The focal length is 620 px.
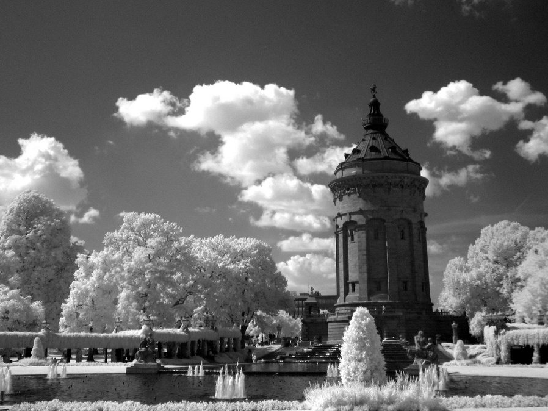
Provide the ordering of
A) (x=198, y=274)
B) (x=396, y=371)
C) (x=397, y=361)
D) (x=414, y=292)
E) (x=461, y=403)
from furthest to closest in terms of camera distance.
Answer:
(x=414, y=292)
(x=198, y=274)
(x=397, y=361)
(x=396, y=371)
(x=461, y=403)

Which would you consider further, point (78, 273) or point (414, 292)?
point (414, 292)

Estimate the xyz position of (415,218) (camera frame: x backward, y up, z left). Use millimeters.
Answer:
(-77130, -1575, -17396)

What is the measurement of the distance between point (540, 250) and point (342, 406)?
175ft

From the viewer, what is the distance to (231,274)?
2734 inches

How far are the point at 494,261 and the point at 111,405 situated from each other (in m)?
70.2

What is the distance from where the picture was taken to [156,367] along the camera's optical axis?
1445 inches

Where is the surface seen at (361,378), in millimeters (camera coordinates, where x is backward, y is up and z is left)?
(-20942, -5728, -2884)

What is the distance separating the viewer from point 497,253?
78.5 meters

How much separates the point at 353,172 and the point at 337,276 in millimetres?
13526

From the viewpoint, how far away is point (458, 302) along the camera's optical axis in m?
78.7

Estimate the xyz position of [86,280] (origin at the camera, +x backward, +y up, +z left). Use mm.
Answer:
(-54918, -6682, 16690)

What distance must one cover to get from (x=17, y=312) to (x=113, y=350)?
28.6 feet

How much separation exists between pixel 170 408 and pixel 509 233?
235ft

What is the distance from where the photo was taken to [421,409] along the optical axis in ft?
52.2

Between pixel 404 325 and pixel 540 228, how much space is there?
73.3ft

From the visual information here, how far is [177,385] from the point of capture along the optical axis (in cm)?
2849

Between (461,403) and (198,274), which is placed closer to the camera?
(461,403)

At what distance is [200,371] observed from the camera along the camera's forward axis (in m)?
36.4

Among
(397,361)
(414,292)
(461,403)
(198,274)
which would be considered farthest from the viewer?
(414,292)

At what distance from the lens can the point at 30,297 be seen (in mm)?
55565

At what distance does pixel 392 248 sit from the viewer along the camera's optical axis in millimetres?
74913
